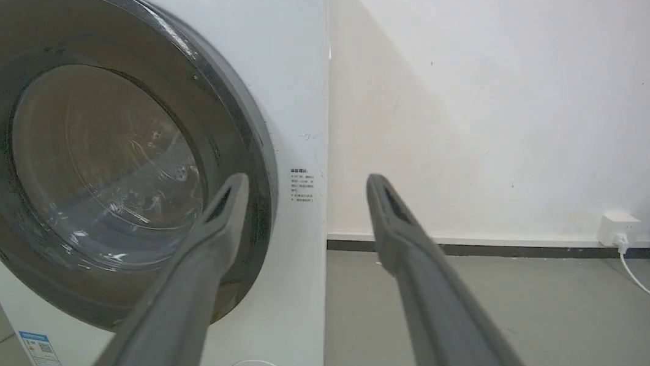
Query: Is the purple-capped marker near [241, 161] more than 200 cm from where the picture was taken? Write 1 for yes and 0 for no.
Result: I can't spot any purple-capped marker.
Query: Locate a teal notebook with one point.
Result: I can't see the teal notebook here.
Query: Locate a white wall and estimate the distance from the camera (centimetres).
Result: [493, 71], 82 cm
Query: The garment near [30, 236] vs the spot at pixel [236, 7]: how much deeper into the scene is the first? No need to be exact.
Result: I'd need a view that shows the garment, and this one doesn't.
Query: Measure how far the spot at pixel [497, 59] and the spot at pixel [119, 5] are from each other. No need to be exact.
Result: 87 cm
